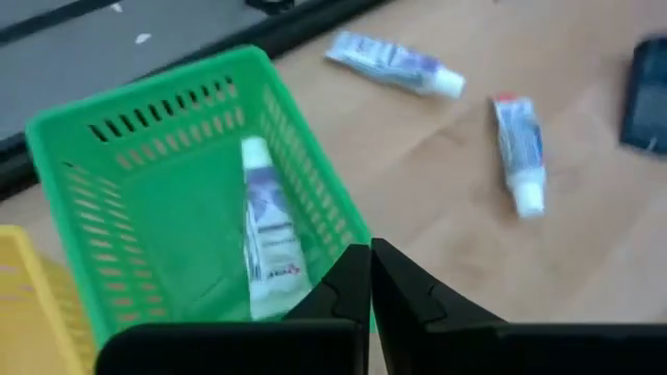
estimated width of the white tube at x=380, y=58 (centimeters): 3
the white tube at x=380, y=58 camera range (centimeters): 24
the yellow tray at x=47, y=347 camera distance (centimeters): 16
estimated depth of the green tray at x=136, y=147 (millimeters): 185
